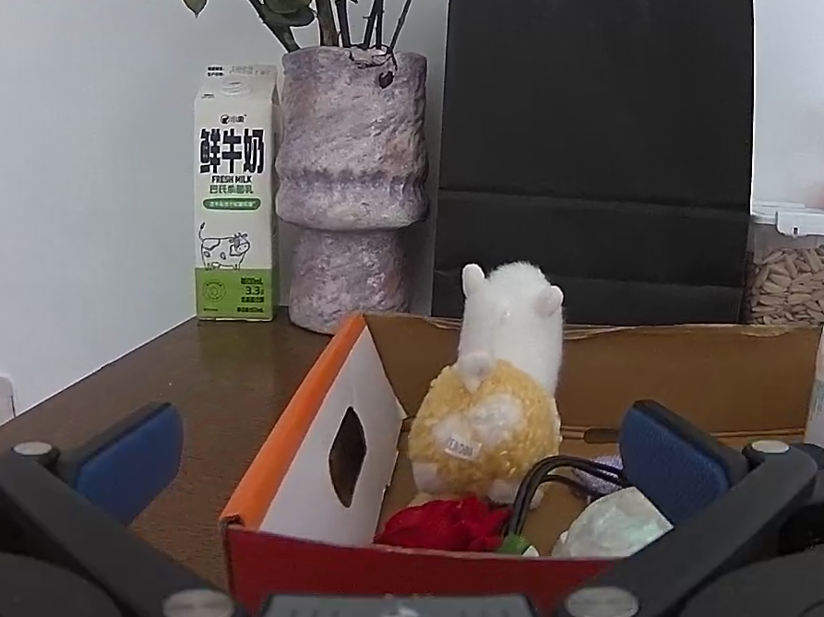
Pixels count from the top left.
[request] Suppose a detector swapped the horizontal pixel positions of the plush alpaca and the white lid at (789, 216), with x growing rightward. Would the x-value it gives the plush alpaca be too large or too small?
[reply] too large
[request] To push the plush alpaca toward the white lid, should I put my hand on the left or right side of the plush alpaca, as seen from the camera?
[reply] left
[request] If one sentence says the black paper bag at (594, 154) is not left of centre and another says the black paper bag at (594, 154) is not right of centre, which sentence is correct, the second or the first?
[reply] the first
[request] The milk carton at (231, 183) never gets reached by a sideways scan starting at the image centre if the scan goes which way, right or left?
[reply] right
